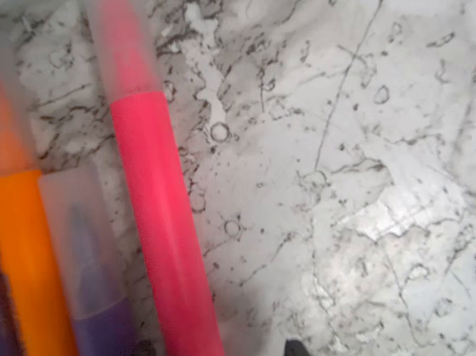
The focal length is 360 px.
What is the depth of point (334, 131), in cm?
10.5
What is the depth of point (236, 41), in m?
0.103
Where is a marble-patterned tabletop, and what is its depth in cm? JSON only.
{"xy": [470, 102], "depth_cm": 10.6}
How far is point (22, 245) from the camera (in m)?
0.095
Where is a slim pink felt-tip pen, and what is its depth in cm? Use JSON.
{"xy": [167, 243], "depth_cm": 9.4}
